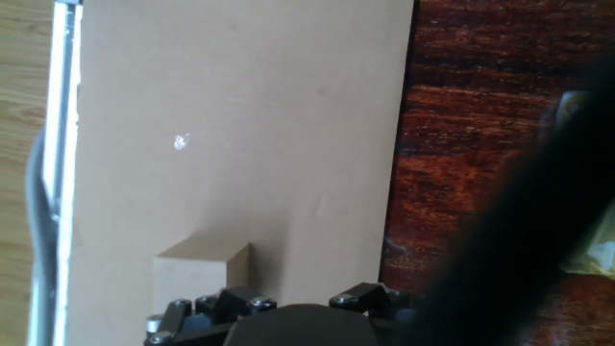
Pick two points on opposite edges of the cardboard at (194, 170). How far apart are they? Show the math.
Physical size: about 28.9 cm
Opposite edges: (75, 165), (389, 180)
Apparent size = sqrt((389 - 75)^2 + (180 - 165)^2) = 314 px
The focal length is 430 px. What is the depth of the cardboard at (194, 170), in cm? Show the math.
Depth = focal length * physical size / apparent size = 430 * 28.9 / 314 = 39.6 cm
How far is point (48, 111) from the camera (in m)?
0.412
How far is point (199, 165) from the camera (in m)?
0.387
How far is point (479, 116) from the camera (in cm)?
35.5
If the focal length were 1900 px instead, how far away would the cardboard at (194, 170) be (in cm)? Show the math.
Depth = focal length * physical size / apparent size = 1900 * 28.9 / 314 = 174.9 cm
